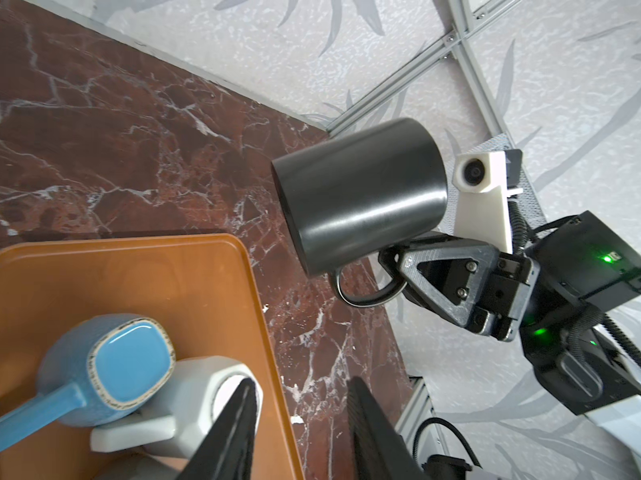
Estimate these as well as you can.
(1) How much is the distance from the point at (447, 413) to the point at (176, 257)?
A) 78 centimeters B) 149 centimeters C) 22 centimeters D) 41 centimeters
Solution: A)
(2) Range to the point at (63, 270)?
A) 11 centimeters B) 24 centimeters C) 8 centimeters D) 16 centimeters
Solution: B)
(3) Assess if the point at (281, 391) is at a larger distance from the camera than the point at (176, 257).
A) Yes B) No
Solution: A)
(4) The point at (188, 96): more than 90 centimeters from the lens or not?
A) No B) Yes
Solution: A)
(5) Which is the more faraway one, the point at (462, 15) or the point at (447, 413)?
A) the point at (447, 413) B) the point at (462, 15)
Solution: A)
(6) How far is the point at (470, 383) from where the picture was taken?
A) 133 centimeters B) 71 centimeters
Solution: B)
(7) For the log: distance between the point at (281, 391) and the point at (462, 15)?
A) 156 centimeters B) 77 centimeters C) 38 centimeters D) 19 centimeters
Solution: B)
